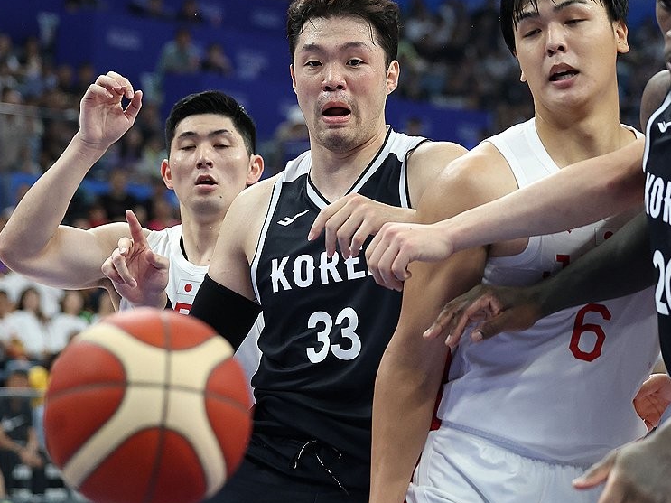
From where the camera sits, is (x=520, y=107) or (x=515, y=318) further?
(x=520, y=107)

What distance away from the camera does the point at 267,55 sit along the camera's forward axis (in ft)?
65.9

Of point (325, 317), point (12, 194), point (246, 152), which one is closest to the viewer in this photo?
point (325, 317)

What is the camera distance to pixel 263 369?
4329 millimetres

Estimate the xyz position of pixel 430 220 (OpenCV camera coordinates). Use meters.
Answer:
(0.27, -0.09, 3.70)

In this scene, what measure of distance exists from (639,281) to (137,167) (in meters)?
12.1

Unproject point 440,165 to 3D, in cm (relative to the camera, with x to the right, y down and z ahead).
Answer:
(34, -28, 417)

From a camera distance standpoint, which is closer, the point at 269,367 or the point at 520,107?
the point at 269,367

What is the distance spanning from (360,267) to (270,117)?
13906mm

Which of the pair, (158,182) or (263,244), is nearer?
(263,244)

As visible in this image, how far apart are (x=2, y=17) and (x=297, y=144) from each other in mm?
5534

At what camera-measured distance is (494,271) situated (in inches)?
150

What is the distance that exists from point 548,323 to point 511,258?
22 centimetres

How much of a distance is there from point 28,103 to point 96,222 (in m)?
3.76

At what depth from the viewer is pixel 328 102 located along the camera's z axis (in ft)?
14.0

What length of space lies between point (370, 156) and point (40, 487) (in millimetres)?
6959

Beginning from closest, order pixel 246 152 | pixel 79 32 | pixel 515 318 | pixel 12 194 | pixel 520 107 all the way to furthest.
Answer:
1. pixel 515 318
2. pixel 246 152
3. pixel 12 194
4. pixel 79 32
5. pixel 520 107

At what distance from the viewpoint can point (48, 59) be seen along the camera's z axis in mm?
18084

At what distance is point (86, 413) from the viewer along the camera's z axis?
2.93m

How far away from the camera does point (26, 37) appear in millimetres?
18387

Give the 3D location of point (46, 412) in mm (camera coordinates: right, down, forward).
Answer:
(-658, 367, 2980)

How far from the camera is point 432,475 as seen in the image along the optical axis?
12.2 feet

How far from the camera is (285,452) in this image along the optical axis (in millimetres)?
4174
